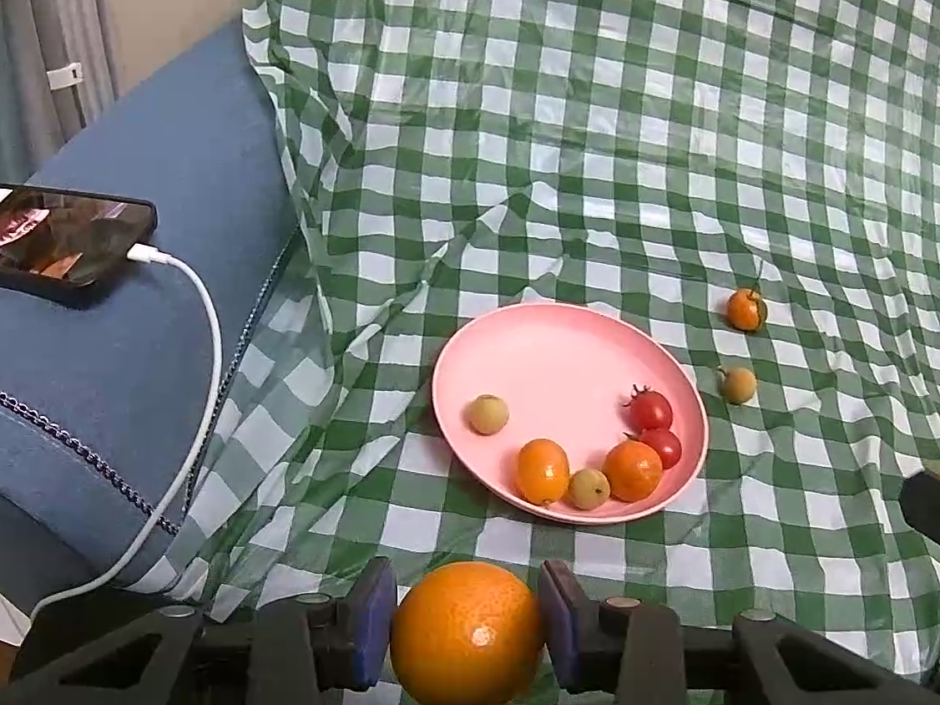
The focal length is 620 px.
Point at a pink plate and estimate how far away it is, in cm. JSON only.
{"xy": [563, 367], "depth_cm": 46.6}
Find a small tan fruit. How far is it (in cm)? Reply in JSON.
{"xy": [739, 382], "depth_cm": 46.4}
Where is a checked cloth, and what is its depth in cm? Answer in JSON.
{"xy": [623, 92], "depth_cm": 61.2}
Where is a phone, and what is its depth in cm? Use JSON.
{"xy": [48, 242], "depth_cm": 26.1}
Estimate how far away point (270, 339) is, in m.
0.43
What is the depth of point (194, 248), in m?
0.33
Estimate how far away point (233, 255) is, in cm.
37.4
